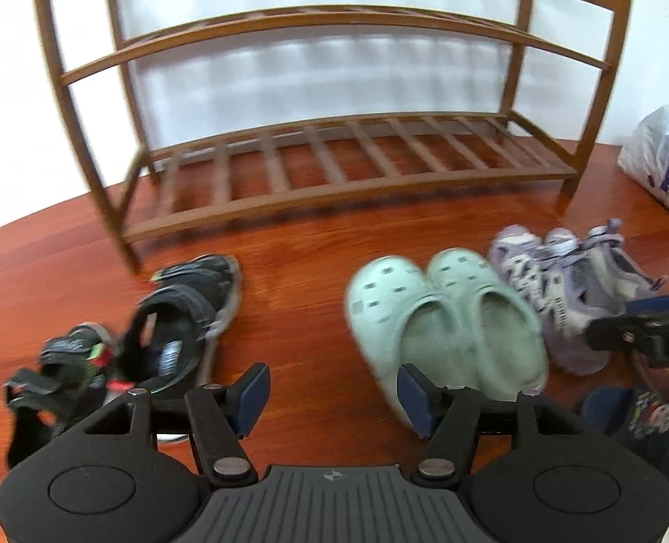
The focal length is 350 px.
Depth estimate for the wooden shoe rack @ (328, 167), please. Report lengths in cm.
It's about 42.7 cm away.
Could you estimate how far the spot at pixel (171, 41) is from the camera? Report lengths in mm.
I'd estimate 218 mm.
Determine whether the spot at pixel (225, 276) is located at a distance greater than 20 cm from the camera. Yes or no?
Yes
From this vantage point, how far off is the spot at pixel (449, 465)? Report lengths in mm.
59 mm.
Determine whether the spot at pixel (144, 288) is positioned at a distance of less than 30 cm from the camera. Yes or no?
No
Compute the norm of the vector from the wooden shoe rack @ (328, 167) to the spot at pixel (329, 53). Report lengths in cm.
It comes to 21.6 cm.
